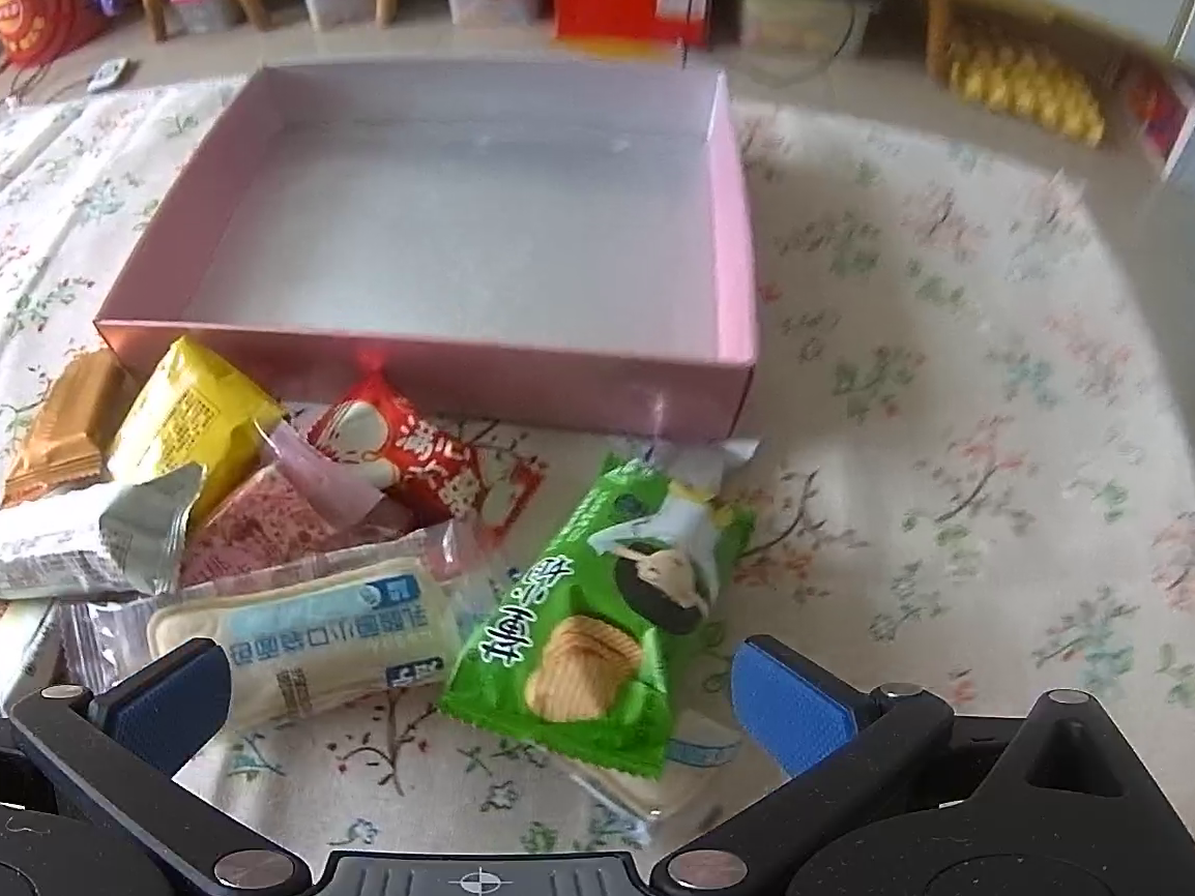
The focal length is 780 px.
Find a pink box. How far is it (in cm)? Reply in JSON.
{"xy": [530, 240], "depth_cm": 34.2}
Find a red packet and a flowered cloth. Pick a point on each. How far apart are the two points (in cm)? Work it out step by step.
Red packet: at (375, 431), depth ≈ 25.7 cm
Flowered cloth: at (973, 487), depth ≈ 26.2 cm
Gap in the image plane ≈ 23.1 cm
Depth gap = 26.2 - 25.7 = 0.5 cm
Straight-line distance = √(gap in the image plane² + depth gap²) = √(23.1² + 0.5²) = 23.1 cm
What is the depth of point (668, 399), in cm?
26.1
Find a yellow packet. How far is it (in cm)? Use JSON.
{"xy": [197, 409], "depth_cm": 24.3}
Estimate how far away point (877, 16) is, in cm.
95.9
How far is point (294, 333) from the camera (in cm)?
26.2
